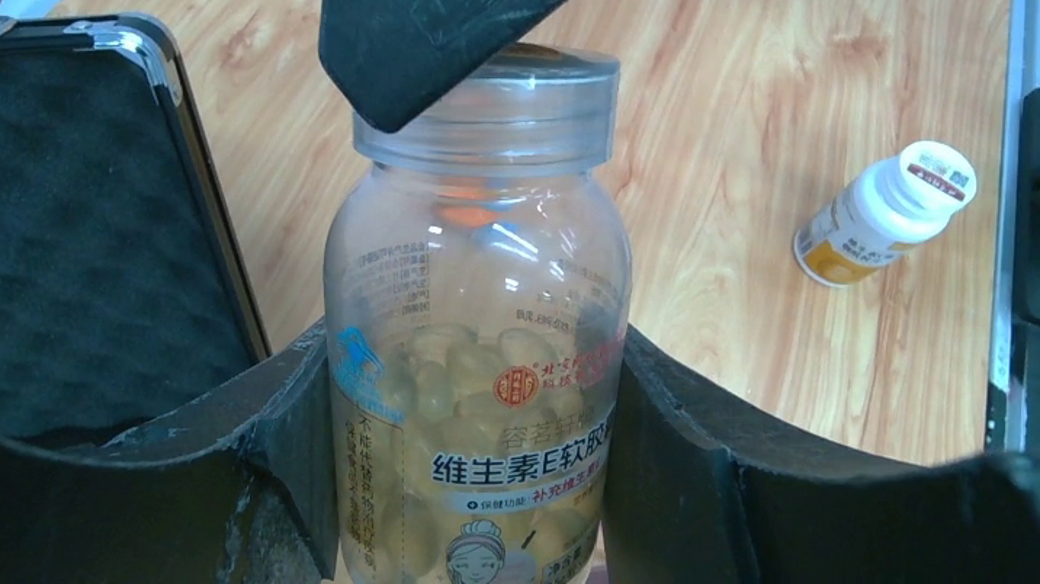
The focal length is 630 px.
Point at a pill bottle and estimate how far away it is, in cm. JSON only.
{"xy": [477, 246], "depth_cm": 8.2}
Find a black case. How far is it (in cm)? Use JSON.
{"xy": [57, 315], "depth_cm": 27.2}
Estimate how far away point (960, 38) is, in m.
0.505
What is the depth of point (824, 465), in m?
0.061
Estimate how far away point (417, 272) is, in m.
0.084
